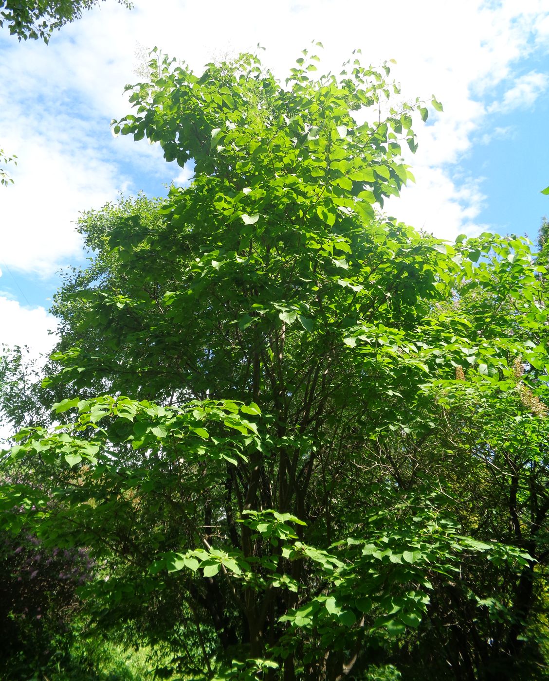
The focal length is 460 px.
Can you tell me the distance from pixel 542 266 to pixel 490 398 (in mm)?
1370

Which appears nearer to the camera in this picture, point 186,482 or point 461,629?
point 186,482

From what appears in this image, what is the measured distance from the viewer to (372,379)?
12.1ft

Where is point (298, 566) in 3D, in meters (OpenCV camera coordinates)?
(0.21, 1.98, 4.07)

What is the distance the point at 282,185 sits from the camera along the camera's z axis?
3295mm

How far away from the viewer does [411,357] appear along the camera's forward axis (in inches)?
129

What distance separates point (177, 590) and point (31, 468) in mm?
5879

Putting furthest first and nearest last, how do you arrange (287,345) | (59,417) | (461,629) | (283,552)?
(59,417), (287,345), (461,629), (283,552)

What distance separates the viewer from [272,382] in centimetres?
442

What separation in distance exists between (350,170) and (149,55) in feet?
7.98

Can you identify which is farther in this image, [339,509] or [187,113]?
[339,509]

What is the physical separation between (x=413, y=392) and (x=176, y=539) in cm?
252

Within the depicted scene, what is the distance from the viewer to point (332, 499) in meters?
5.08

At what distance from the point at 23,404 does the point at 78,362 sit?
7598 millimetres

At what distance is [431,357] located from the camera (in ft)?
10.5

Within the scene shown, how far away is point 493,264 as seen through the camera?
4266 mm

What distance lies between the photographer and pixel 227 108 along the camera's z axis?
4312 millimetres

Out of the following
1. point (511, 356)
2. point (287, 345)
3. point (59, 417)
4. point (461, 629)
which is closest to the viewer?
point (511, 356)

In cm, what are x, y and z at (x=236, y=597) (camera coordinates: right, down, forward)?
(-32, 212, 383)

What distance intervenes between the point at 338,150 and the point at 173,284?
2.38 meters

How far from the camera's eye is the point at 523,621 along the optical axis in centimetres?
414

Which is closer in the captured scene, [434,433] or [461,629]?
[434,433]

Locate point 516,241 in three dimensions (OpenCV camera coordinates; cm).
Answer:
(202, -82, 388)
